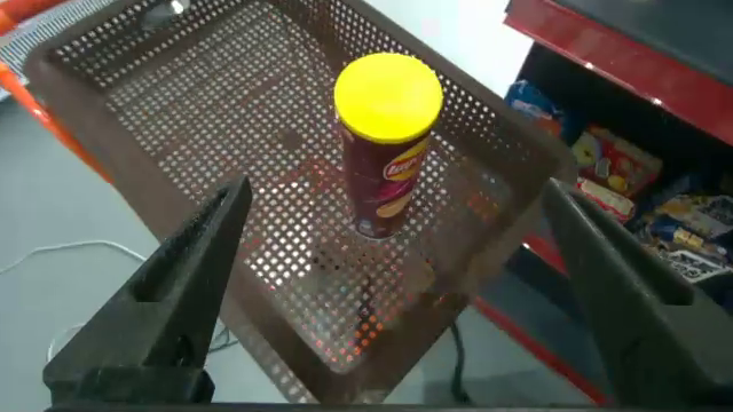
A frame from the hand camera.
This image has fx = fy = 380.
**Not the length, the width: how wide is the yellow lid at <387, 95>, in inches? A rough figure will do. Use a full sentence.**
The estimated width of the yellow lid at <387, 95> is 3 in.

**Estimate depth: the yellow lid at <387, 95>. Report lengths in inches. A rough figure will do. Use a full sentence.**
From the lens, the yellow lid at <387, 95> is about 10 in away.

